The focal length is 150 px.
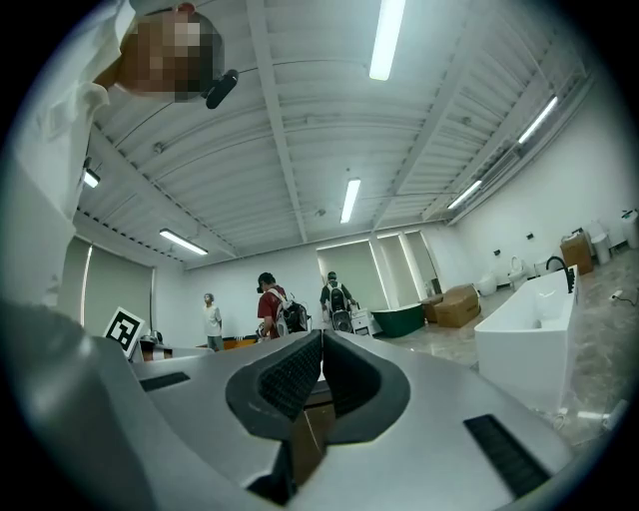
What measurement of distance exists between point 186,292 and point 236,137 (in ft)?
14.50

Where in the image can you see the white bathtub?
[529, 335]

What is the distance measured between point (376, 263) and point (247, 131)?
12.855 feet

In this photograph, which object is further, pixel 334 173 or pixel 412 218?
pixel 412 218

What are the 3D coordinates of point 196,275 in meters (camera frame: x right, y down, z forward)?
(-3.674, 0.560, 3.644)

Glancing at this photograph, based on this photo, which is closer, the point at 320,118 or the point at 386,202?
the point at 320,118

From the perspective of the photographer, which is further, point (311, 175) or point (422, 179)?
point (422, 179)

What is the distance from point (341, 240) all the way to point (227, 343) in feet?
13.09

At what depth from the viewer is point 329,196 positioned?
8.618ft

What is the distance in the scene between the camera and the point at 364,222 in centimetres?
390.2

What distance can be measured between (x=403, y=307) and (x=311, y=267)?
2.47 meters

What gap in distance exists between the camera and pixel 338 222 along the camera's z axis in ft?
11.79

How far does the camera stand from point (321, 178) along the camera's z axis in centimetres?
217.2

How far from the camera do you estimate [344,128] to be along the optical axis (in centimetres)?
145.3

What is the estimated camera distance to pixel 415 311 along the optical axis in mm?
2951

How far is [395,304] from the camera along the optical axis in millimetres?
3603

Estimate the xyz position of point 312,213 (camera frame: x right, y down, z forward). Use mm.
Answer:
(-209, -896, 3018)

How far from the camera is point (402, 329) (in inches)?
111.11
